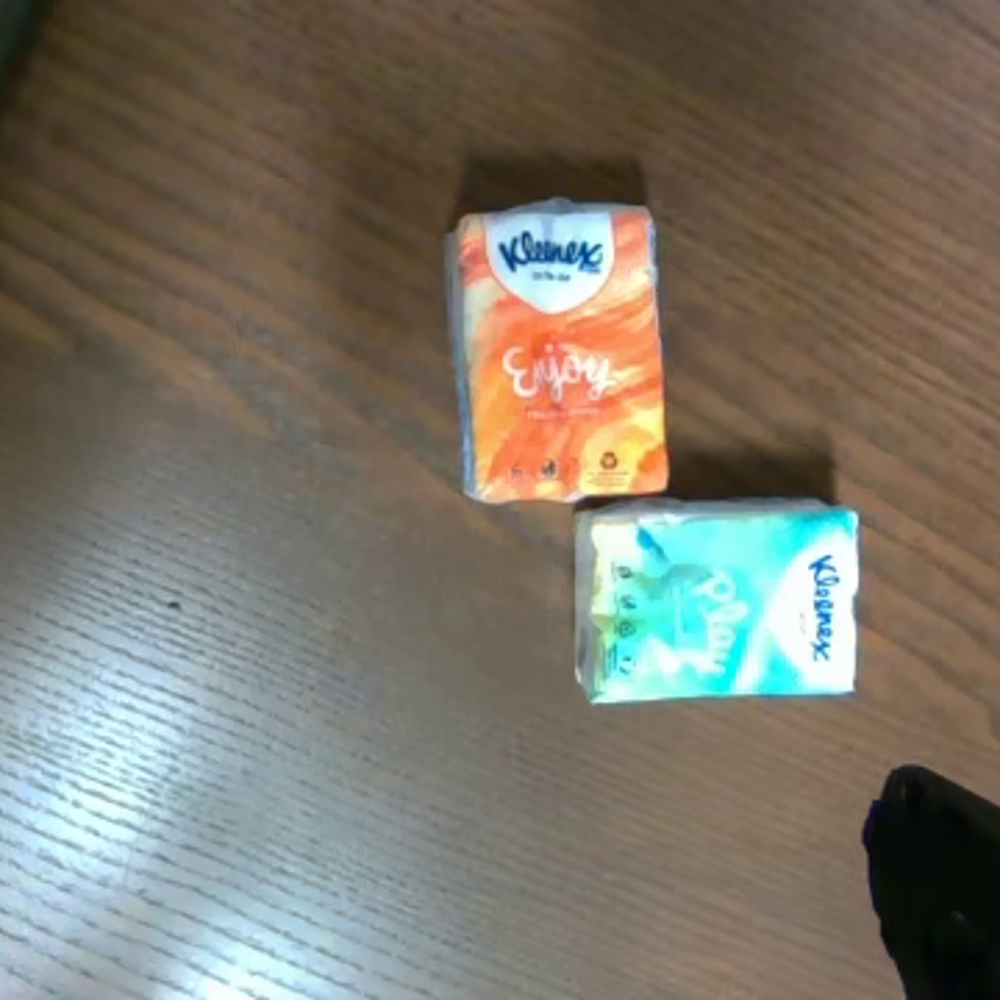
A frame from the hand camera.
Is it untrue that the orange Kleenex pack is not right of the green packet located at x=715, y=581?
=> No
If the green packet located at x=715, y=581 were pushed straight toward the orange Kleenex pack, which way would it move from the camera's view, left or right?
=> Left
Rotate this image 180 degrees: would the orange Kleenex pack then appear higher than the green packet located at x=715, y=581?
=> No
With pixel rows counted downward from the top edge, which has the smaller row number, the orange Kleenex pack or the green packet located at x=715, y=581?
=> The orange Kleenex pack
